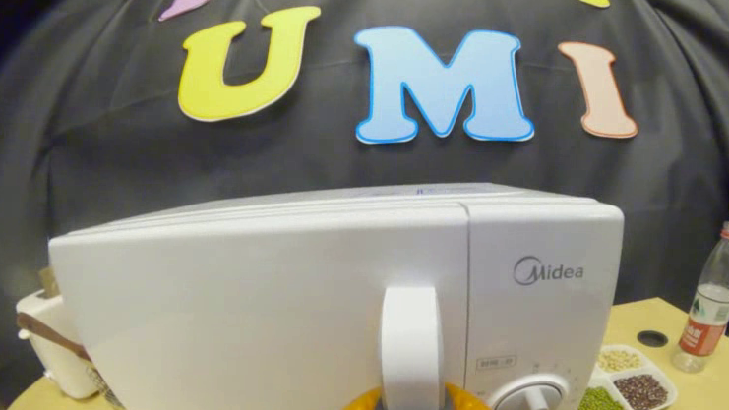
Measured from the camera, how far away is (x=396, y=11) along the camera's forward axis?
61.2 centimetres

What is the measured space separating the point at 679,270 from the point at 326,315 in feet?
2.829

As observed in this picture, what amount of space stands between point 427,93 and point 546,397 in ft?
1.996

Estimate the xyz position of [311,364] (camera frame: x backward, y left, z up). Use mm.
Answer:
(-129, 28, -83)

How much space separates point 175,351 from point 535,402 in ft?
0.657

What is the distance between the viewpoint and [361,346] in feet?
0.412

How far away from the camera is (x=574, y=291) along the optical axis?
113 millimetres

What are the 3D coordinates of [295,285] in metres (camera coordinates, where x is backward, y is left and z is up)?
(-0.127, 0.030, -0.038)

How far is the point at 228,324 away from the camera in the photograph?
0.133m

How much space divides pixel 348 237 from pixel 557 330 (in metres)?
0.108

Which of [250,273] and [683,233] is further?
[683,233]

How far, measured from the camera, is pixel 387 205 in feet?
0.439

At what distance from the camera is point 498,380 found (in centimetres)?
12.0

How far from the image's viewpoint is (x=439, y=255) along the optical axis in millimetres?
120

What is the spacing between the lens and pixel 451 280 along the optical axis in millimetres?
120

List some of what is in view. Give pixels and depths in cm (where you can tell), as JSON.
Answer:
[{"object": "white microwave oven", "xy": [334, 320], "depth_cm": 12.6}, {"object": "clear plastic bottle", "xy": [708, 300]}]

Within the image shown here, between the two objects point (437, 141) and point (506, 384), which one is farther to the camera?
point (437, 141)

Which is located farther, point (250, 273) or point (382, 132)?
point (382, 132)
